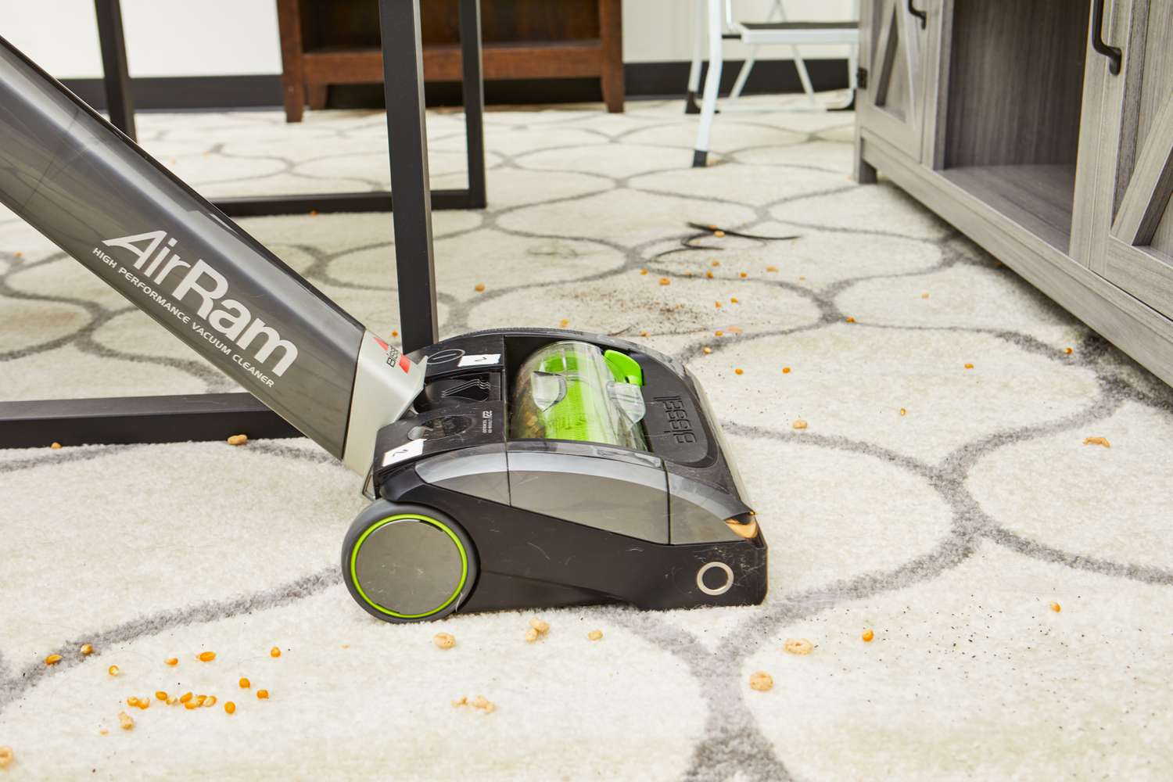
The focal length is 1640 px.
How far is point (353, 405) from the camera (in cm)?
105.9
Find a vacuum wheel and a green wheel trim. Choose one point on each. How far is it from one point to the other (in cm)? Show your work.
Vacuum wheel: pixel (407, 561), depth ≈ 99.1 cm
Green wheel trim: pixel (417, 519), depth ≈ 97.6 cm
Gap across the image ≈ 2.8 cm
Depth gap = 99.1 − 97.6 = 1.5 cm
Straight-line distance = √(gap across the image² + depth gap²) = √(2.8² + 1.5²) = 3.2 cm
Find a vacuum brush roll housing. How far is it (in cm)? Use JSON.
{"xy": [554, 484], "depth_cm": 98.0}
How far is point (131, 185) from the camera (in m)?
1.025
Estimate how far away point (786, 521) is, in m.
1.125
